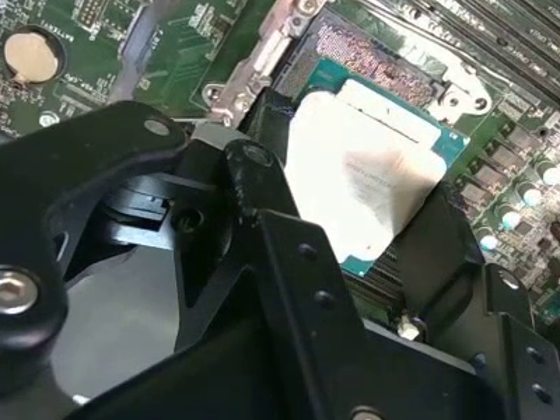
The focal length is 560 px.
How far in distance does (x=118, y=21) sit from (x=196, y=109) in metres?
0.045

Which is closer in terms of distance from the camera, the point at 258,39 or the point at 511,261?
the point at 258,39

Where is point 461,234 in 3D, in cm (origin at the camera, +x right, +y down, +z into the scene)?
(4.4, 0.6, 13.3)

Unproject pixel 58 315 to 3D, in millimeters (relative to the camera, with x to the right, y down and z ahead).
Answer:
(-26, 12, 67)

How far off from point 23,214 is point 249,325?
1.36 inches

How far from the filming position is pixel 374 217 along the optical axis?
0.154 metres

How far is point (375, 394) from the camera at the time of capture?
7.0cm

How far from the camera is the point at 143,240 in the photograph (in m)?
0.108

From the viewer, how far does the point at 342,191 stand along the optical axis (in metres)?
0.150

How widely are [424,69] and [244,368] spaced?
6.79 inches

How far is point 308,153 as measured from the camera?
14.4 cm

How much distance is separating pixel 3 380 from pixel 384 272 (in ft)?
0.721

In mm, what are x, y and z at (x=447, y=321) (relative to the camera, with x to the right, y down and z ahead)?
(37, 25, 122)

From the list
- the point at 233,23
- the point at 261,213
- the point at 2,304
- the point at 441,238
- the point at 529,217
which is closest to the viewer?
the point at 2,304

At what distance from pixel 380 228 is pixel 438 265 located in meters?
0.025

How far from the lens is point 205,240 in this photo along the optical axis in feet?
0.370

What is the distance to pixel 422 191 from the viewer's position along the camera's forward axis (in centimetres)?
14.9

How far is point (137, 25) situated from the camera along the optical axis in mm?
157

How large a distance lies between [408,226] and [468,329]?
0.049m

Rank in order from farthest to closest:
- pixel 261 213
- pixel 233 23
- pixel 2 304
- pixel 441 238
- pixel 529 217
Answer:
pixel 529 217 > pixel 233 23 > pixel 441 238 > pixel 261 213 > pixel 2 304

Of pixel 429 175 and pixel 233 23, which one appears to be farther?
pixel 233 23

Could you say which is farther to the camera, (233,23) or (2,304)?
(233,23)

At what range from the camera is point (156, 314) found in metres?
0.213
